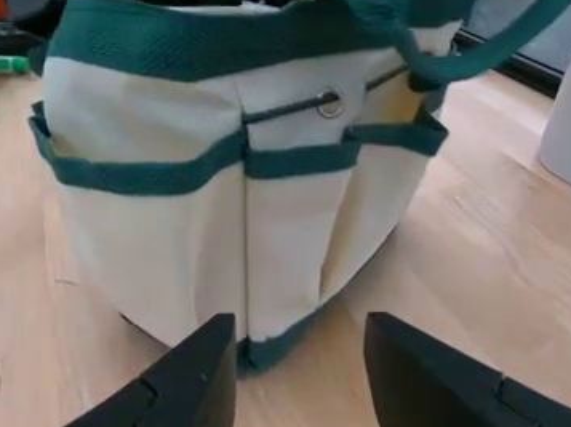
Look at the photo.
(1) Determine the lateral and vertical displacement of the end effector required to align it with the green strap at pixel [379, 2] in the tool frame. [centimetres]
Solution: Right 2.4 cm / up 6.8 cm.
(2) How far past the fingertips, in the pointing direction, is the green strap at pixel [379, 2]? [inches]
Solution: 2.2 in.
